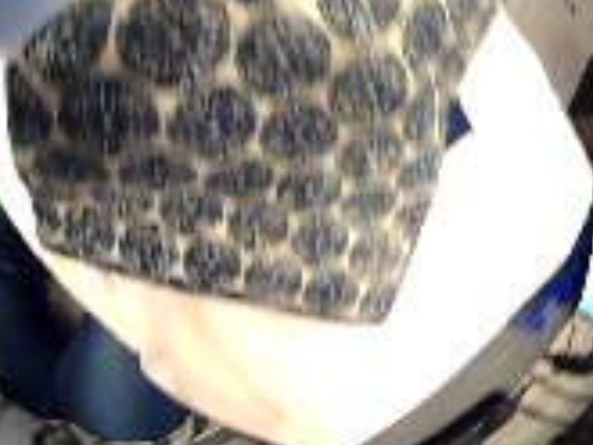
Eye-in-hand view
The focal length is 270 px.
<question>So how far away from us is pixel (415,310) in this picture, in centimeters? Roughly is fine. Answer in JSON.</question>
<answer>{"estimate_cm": 22}</answer>
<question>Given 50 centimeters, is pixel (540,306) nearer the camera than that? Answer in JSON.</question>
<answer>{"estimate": true}</answer>
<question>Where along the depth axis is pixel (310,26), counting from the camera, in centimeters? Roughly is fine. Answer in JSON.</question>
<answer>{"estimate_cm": 8}</answer>
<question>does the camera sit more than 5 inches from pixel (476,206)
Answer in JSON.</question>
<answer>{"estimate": true}</answer>
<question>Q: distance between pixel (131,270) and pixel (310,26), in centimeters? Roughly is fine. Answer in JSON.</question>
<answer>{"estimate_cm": 18}</answer>
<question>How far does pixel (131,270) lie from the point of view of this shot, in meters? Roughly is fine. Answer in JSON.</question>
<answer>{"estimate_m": 0.17}</answer>
